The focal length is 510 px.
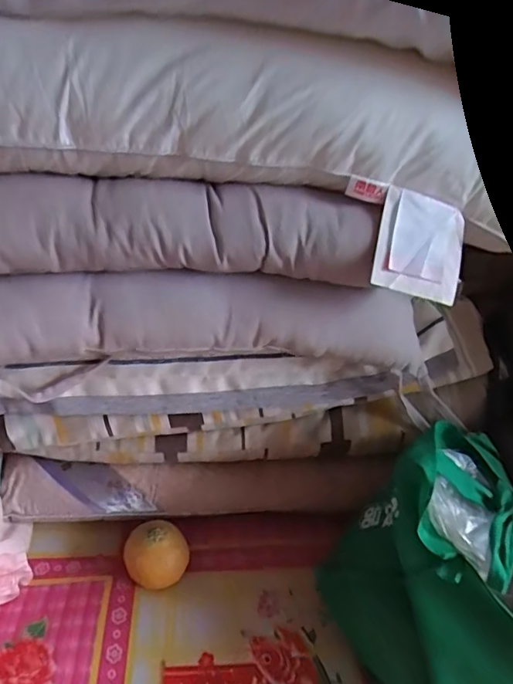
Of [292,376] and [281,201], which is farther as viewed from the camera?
[292,376]

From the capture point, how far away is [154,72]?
36.7cm

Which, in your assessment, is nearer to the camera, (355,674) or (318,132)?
(318,132)

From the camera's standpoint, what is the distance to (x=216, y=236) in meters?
0.403

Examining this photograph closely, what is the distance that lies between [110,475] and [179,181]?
33.1cm

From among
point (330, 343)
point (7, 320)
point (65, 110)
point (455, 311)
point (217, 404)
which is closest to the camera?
point (65, 110)

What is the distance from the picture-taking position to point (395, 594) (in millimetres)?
452

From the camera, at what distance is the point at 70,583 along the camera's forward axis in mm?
536

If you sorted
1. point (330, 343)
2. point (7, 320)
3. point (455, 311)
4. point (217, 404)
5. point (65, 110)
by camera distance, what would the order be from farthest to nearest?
point (455, 311)
point (217, 404)
point (330, 343)
point (7, 320)
point (65, 110)

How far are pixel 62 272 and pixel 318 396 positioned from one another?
270 mm

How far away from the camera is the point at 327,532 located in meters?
0.588

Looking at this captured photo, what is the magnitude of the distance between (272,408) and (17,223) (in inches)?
11.24

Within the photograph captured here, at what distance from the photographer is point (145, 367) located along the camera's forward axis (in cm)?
49.9

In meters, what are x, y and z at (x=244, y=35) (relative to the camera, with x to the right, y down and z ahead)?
(-0.009, -0.219, 0.366)

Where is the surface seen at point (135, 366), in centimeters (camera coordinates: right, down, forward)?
(-11.7, 2.4, 49.6)

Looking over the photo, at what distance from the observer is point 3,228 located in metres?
0.390

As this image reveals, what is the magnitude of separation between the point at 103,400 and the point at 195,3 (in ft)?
1.123

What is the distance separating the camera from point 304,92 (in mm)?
378

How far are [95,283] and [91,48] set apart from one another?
0.571 ft

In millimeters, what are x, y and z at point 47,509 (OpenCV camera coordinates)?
(-230, 185, 562)

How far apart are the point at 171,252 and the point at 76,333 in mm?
106

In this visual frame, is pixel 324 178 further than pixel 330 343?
No

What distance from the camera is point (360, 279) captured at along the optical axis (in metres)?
0.434
